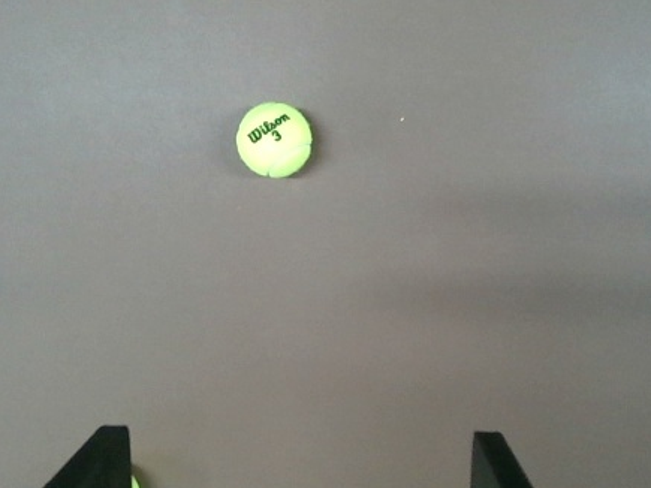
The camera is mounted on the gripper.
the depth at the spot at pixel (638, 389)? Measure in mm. roughly 600 millimeters
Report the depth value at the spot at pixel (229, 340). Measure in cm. roughly 61.1 centimeters
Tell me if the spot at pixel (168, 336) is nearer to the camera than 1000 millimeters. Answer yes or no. yes
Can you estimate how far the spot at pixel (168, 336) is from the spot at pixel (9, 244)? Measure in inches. roughly 7.4 inches
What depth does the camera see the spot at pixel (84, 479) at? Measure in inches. roughly 4.9 inches
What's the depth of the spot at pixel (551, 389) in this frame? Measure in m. roughly 0.604 meters
